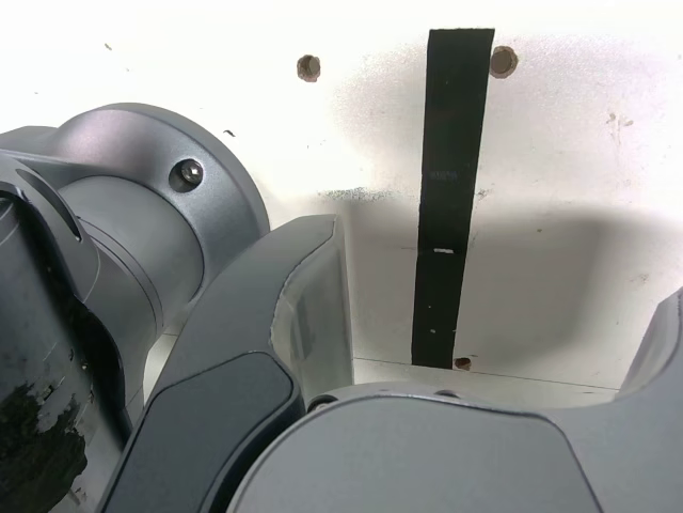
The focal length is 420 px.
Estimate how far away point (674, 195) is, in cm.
14.3
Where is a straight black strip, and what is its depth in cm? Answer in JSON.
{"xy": [459, 53], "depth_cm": 13.3}
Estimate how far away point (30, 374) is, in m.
0.093
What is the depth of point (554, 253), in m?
0.163
